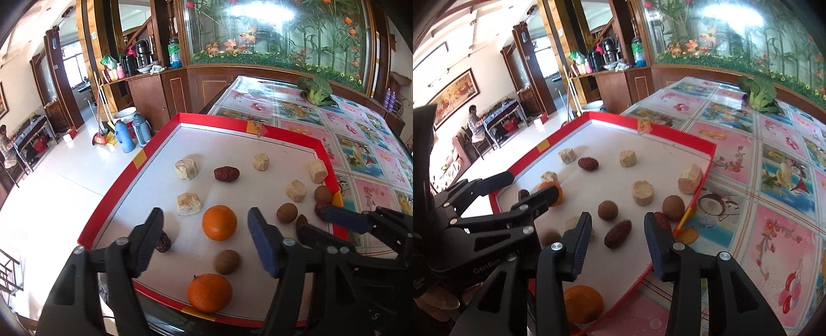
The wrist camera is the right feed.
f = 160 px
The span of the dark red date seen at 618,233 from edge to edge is 1.7cm.
